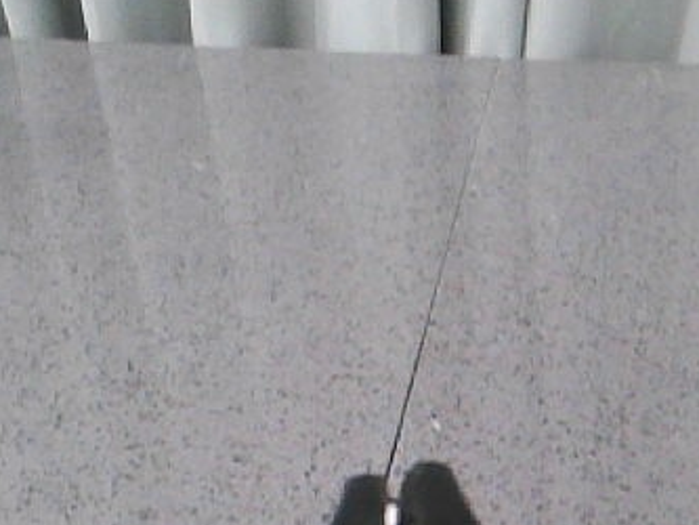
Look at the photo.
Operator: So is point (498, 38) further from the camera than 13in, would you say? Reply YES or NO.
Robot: YES
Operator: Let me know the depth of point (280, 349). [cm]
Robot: roughly 44.0cm
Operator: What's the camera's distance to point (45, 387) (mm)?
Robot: roughly 427mm
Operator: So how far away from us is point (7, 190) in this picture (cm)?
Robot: roughly 58.2cm
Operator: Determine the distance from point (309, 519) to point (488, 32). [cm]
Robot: roughly 45.6cm
